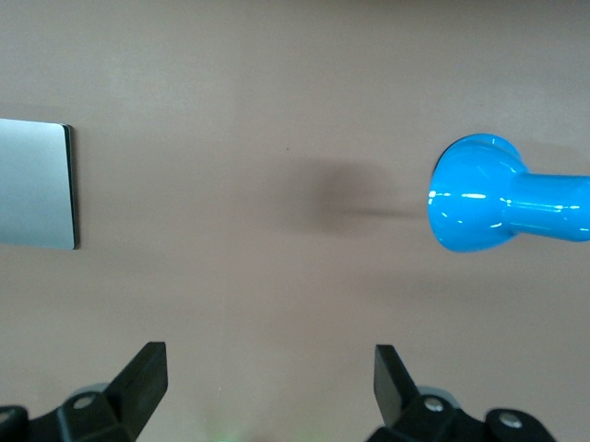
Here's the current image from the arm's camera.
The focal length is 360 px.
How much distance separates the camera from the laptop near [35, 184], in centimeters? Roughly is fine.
I'd say 59 centimeters.

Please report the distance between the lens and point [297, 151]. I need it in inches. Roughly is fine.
Around 23 inches.

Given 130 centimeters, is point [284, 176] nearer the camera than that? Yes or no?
yes

